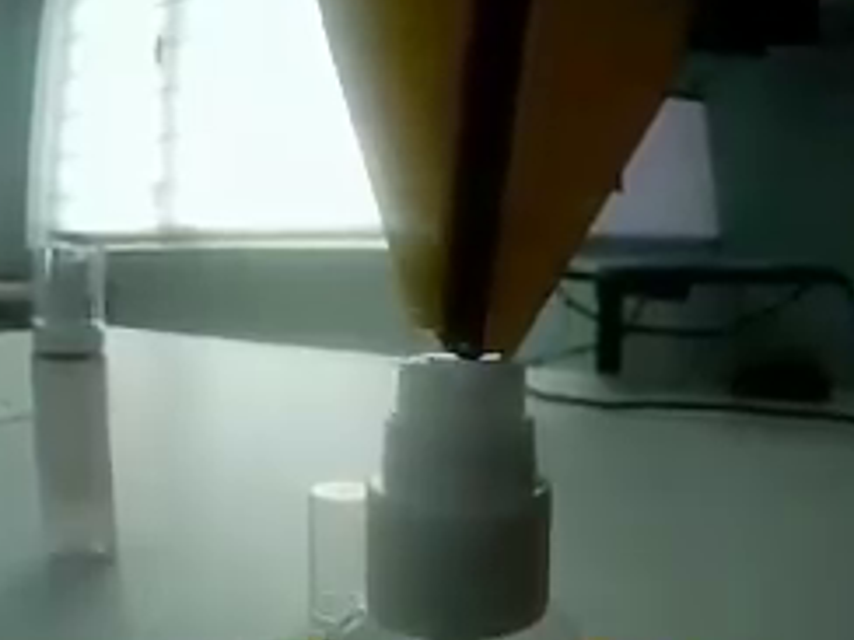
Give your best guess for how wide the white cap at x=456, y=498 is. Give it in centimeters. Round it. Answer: 2
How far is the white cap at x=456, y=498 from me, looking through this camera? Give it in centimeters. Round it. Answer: 8
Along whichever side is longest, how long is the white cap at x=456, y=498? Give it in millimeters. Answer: 33
